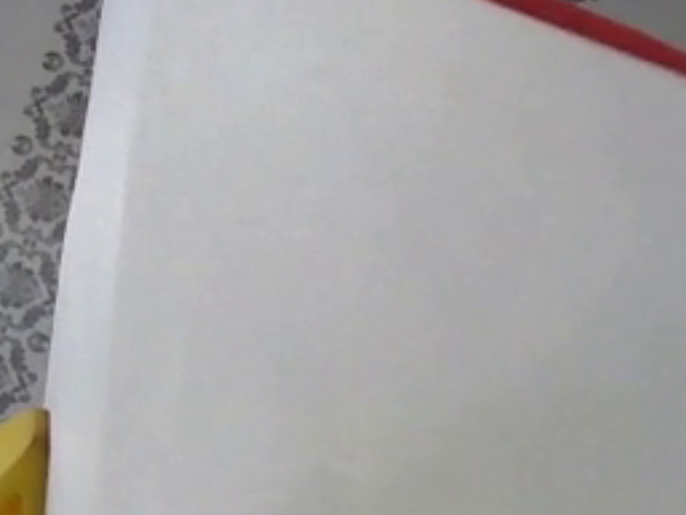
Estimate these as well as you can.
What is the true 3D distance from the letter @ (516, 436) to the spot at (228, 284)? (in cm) 4.6
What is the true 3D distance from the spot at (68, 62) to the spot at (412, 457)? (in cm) 67.7
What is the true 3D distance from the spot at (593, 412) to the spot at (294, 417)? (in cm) 3.8
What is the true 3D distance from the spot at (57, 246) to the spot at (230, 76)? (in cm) 62.1
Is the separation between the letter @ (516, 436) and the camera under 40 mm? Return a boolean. false
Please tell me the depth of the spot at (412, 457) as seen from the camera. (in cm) 7.9
